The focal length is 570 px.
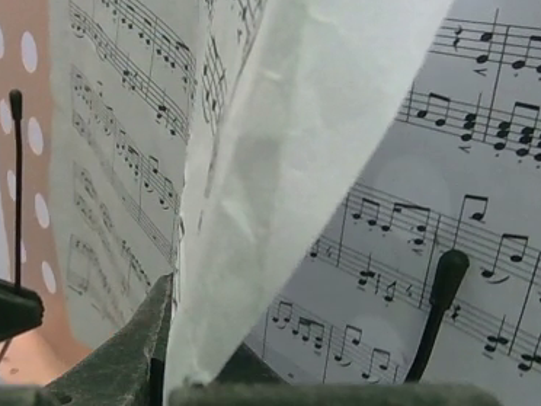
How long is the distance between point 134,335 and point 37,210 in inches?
9.77

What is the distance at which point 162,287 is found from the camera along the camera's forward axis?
13.0cm

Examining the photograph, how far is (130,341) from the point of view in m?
0.10

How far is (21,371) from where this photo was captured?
32.9cm

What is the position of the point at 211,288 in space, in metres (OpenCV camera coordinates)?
(-0.009, 0.013, 0.083)

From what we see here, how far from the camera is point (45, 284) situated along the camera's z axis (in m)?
0.33

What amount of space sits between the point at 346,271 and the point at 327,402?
5.46 inches

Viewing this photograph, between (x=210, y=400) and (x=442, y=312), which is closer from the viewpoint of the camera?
(x=210, y=400)

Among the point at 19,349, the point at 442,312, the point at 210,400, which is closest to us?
the point at 210,400

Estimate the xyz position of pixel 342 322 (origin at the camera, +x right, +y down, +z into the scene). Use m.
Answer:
(0.021, 0.036, 0.176)

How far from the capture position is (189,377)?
0.264 ft

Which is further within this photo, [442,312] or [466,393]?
[442,312]

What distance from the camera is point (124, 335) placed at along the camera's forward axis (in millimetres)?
99

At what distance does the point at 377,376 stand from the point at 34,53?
0.22 meters

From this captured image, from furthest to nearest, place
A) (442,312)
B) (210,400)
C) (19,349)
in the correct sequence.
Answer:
(19,349)
(442,312)
(210,400)

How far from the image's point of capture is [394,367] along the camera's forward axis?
0.17 metres

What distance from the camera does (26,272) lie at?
352 mm

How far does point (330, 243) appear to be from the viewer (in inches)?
6.81

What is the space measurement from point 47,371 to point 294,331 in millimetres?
209

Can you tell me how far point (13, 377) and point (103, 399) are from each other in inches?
11.83

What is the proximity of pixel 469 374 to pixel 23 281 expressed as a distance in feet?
0.98

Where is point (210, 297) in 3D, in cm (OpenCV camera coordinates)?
(-0.9, 1.4, 8.2)
